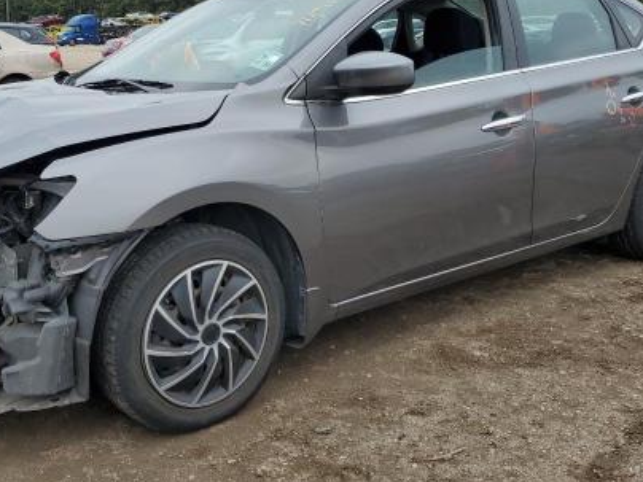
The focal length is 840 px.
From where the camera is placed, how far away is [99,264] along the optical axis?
275 cm

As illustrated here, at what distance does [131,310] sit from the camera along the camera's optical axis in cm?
279

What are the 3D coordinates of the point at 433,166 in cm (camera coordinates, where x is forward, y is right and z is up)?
(355, 47, 32)

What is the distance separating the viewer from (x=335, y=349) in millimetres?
3828

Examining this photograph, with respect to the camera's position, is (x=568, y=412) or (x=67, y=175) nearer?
(x=67, y=175)

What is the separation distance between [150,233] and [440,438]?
4.11ft

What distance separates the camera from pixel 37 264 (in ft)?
9.02

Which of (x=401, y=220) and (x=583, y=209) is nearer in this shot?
(x=401, y=220)

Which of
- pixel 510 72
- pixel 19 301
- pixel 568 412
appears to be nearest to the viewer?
pixel 19 301

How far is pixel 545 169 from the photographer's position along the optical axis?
159 inches

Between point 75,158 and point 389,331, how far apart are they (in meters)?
1.83

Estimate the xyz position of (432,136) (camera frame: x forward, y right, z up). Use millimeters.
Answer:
(3559, 467, 445)

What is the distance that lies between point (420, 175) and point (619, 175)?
152cm

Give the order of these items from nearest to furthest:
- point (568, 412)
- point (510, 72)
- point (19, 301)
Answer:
1. point (19, 301)
2. point (568, 412)
3. point (510, 72)

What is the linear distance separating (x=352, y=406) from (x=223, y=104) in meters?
1.25

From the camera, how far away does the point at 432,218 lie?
3.59 m

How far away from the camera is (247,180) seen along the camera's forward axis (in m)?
3.01

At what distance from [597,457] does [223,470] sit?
1260mm

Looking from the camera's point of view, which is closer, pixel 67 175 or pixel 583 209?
pixel 67 175

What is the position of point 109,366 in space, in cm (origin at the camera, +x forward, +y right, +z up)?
(282, -71, -42)

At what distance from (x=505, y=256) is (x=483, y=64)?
3.00 ft

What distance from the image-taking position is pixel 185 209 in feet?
9.45

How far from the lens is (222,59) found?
11.7 ft
